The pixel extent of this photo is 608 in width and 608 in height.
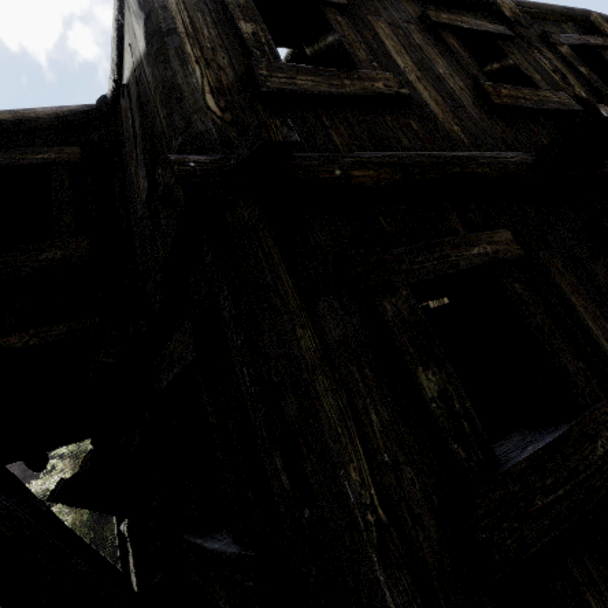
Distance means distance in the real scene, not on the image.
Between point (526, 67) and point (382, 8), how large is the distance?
1.75m

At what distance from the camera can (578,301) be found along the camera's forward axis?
9.80 ft

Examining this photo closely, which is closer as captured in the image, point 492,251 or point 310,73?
point 492,251

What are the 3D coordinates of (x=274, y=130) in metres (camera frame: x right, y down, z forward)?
(-0.14, -0.82, 1.98)

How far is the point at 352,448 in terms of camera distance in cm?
180

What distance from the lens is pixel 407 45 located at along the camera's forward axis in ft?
13.0

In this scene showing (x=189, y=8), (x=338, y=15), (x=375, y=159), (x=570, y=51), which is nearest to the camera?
(x=375, y=159)

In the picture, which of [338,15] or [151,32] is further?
[338,15]

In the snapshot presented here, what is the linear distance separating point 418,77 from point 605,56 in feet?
12.7

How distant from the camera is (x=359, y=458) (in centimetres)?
180

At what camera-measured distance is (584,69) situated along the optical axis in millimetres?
5222

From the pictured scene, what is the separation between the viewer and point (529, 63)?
4737 millimetres

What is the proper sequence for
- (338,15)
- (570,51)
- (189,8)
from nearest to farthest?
1. (189,8)
2. (338,15)
3. (570,51)

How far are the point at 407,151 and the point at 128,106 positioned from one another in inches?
101

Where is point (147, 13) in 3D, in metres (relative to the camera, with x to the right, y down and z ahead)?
(-1.10, -2.02, 2.79)

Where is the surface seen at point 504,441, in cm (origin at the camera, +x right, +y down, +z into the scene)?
(113, 77, 266)

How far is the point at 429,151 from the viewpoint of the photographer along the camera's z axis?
318 centimetres

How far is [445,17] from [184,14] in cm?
299

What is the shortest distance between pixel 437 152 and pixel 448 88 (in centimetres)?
125

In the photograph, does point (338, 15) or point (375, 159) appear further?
point (338, 15)

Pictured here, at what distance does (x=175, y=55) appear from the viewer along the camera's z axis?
257 centimetres

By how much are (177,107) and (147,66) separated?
28.4 inches

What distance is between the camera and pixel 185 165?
1990mm
